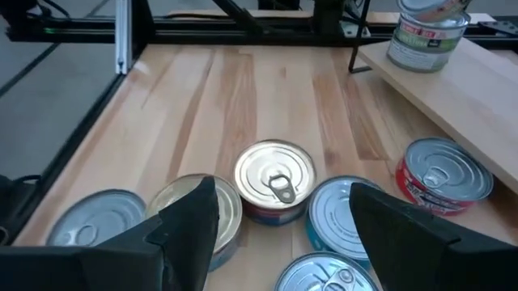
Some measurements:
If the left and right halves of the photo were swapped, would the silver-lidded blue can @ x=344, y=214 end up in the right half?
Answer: no
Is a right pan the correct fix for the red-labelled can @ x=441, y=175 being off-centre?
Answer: yes
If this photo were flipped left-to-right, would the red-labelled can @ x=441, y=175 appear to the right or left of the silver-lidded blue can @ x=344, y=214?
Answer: left
